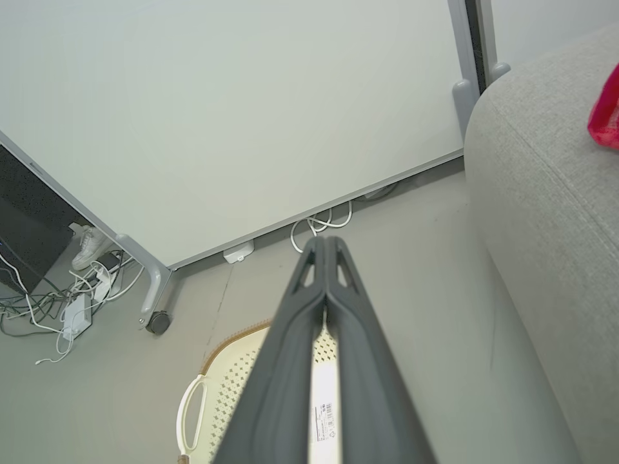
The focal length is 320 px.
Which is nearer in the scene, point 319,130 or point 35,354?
point 319,130

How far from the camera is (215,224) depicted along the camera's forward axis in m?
0.890

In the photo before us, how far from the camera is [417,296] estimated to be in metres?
0.617

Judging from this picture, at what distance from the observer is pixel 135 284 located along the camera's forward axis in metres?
1.195

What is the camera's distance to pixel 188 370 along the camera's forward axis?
2.517 feet

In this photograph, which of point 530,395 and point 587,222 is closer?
point 587,222

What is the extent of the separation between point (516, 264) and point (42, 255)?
82.64 inches

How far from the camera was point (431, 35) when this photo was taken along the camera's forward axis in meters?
0.579

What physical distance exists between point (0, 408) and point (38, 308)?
512 mm

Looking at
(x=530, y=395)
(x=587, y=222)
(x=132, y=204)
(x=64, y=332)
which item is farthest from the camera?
(x=64, y=332)

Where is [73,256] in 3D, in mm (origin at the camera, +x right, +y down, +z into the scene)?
(-1286, 131, 1747)

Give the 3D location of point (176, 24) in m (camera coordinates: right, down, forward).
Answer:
(-0.244, -0.380, 0.574)

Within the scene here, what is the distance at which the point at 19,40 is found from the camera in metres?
0.586

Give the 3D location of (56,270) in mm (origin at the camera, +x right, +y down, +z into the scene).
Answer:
(-1338, 206, 1694)

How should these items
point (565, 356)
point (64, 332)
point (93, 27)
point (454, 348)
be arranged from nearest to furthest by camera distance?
point (565, 356) → point (454, 348) → point (93, 27) → point (64, 332)

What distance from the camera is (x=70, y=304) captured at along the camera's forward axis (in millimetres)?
1279

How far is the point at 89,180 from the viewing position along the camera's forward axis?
0.793 metres

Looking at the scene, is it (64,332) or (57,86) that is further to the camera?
(64,332)

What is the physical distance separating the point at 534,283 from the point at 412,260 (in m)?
0.403

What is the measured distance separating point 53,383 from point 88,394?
0.226m

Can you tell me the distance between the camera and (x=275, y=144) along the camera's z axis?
2.390ft

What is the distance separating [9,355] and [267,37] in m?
1.584

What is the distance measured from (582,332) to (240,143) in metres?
0.686
